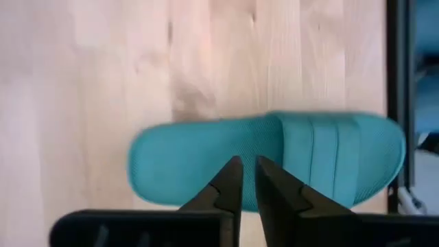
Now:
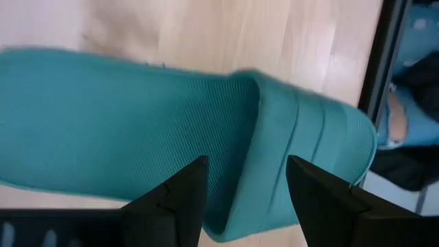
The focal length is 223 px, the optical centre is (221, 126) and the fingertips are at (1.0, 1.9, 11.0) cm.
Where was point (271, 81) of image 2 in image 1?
[289, 115]
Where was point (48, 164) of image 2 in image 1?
[170, 190]
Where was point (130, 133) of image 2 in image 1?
[209, 164]
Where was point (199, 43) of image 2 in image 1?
[241, 96]
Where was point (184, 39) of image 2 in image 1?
[231, 96]
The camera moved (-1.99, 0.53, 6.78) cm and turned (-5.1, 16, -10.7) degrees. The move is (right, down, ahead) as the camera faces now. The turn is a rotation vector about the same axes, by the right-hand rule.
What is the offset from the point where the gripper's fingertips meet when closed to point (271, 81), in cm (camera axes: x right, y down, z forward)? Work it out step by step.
Match in image 1: (289, 115)
Lens distortion: small
With the camera's turn undone = (289, 115) rotated by (5.1, -16, 10.7) degrees = (228, 103)
Parallax in x = 228 - 271 = -43 px
Pixels from centre = 228 - 221 = 7 px
Depth = (focal length * move right - pixels from centre * move ahead) / parallax = (223 * (-1.99) - 7 * 6.78) / (-43) = (-443.77 - 47.46) / (-43) = -491.23 / (-43) = 11.4 cm
Right of the camera = (x - centre x) * depth / focal length = (271 - 221) * 11.4 / 223 = 2.6 cm
Down from the camera = (y - centre y) * depth / focal length = (81 - 126) * 11.4 / 223 = -2.3 cm
Offset = (right, down, depth) - fingertips = (2.6, -2.3, 11.4) - (1.0, 1.9, 11.0) = (1.6, -4.2, 0.4) cm
Between the fingers? no
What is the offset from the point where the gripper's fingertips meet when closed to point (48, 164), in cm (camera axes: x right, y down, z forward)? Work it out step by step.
Match in image 1: (170, 190)
Lens distortion: small
With the camera's turn undone = (170, 190) rotated by (5.1, -16, 10.7) degrees = (89, 158)
Parallax in x = 89 - 48 = 41 px
Pixels from centre = 89 - 221 = -132 px
Depth = (focal length * move right - pixels from centre * move ahead) / parallax = (223 * (-1.99) - (-132) * 6.78) / 41 = (-443.77 - (-894.96)) / 41 = 451.19 / 41 = 11.0 cm
Right of the camera: about -8.7 cm
Down from the camera: about 1.9 cm
Offset = (right, down, depth) - fingertips = (-8.7, 1.9, 11.0) - (1.0, 1.9, 11.0) = (-9.7, 0.0, 0.0) cm
Between the fingers? no
